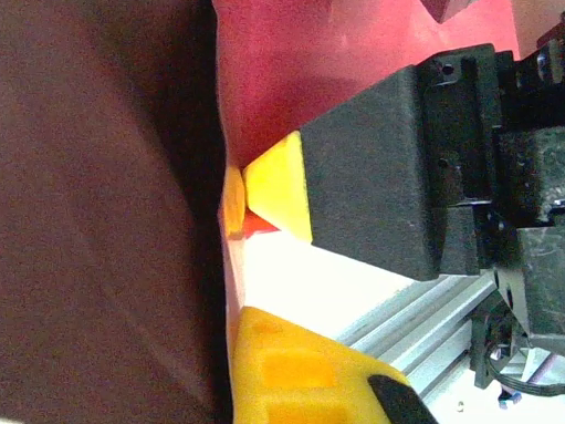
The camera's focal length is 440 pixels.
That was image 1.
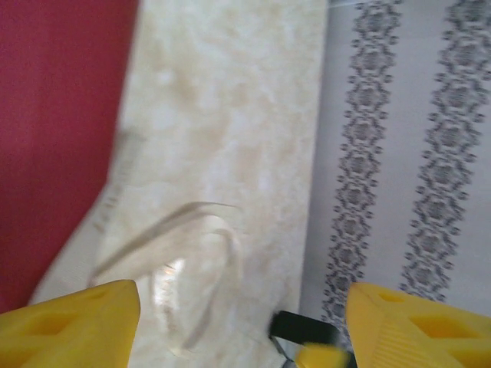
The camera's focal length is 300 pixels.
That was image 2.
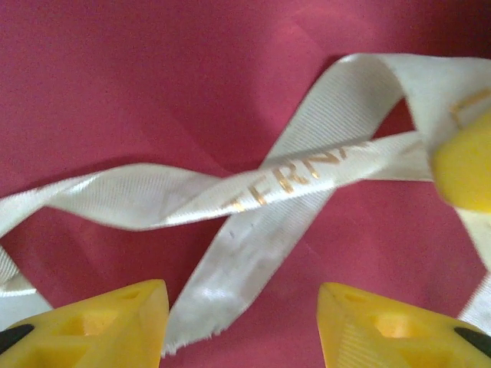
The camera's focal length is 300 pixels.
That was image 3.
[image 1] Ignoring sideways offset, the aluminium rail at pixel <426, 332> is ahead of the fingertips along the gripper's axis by 5.5 inches.
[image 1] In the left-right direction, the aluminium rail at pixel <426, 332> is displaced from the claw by 5.0 inches to the right.
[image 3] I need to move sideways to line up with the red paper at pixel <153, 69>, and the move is 1.2 inches to the left.
